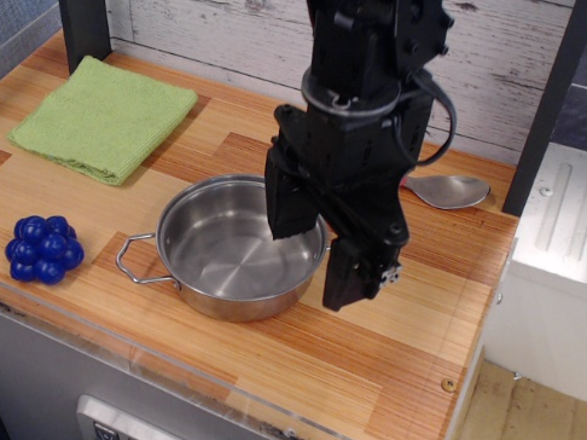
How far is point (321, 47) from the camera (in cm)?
28.8
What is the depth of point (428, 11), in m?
0.270
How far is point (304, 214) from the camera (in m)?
0.391
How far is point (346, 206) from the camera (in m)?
0.316
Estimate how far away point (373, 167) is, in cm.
32.2
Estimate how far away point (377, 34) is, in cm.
26.8
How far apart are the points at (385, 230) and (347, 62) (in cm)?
7.1
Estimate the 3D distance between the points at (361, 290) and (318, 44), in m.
0.126
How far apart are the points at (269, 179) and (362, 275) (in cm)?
7.5
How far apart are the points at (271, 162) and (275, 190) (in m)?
0.015
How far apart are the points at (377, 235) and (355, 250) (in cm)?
1.5
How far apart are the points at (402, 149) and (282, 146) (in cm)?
6.4
